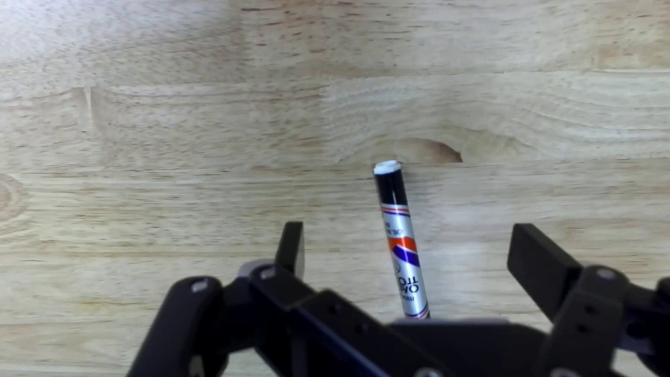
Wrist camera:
(1) Is the marker at pixel (403, 246) less than 20in from the camera?
a: Yes
b: No
Solution: a
(2) Is the surface at (162, 312) or the surface at (77, 197) the nearer one?
a: the surface at (77, 197)
b: the surface at (162, 312)
Solution: b
(3) Quick one: the surface at (0, 169) nearer the lens than the surface at (402, 20)?
a: No
b: Yes
Solution: a
(4) Depth estimate for the surface at (408, 253), please.
a: 2.5in
b: 9.1in
c: 3.8in
d: 5.9in
Solution: b
(5) What's the as-the-crow-flies distance from the marker at pixel (403, 246) to the surface at (77, 197)?
a: 12.7in
b: 8.2in
Solution: b
(6) Estimate the distance that separates the surface at (162, 312) and the surface at (111, 229).
a: 7.3in
b: 4.9in
c: 3.3in
d: 2.2in
Solution: a
